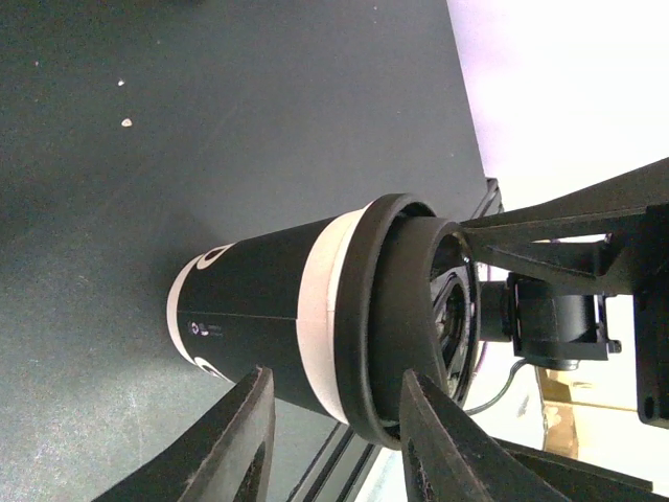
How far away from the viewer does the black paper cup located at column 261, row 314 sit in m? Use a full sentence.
Relative to the camera, the black paper cup located at column 261, row 314 sits at a depth of 0.140 meters.
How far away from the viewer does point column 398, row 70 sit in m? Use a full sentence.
The camera is separated from point column 398, row 70 by 0.406 meters.
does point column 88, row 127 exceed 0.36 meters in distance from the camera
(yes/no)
No
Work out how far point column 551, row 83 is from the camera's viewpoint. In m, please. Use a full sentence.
Point column 551, row 83 appears at a camera distance of 0.568 meters.
